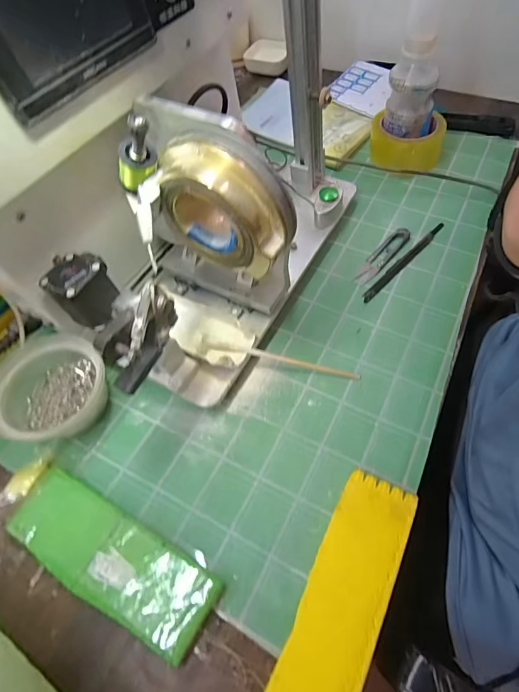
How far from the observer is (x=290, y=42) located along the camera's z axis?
0.36m

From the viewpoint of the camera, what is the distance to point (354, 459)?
351 mm

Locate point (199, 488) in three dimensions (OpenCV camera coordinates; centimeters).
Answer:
(-4.7, 12.1, 36.5)

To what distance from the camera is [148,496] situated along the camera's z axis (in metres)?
0.37

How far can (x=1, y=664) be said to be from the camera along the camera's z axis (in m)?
0.28

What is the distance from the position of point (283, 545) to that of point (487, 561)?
201mm

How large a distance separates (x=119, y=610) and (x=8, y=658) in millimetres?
65

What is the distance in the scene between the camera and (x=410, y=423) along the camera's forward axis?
36.0 centimetres

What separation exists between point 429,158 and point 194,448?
18.62 inches

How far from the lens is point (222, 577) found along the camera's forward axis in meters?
0.33

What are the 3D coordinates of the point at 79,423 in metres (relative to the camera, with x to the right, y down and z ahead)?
(-0.154, 0.066, 0.385)

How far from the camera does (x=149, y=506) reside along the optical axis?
363mm

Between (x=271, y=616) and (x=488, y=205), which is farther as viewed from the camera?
(x=488, y=205)

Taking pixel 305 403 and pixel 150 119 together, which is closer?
pixel 150 119

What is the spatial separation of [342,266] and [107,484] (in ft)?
1.08

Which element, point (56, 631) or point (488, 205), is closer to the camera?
point (56, 631)

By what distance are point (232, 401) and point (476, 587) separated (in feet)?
0.94

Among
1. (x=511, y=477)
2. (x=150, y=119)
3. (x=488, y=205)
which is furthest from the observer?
(x=488, y=205)

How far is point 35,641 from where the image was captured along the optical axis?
0.33 meters

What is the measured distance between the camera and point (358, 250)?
1.555 ft

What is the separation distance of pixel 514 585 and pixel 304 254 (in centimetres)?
38.4

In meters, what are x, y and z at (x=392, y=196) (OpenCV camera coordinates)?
(0.186, -0.208, 0.509)

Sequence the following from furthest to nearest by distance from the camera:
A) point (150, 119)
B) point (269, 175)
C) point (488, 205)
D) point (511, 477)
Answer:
point (488, 205)
point (511, 477)
point (150, 119)
point (269, 175)
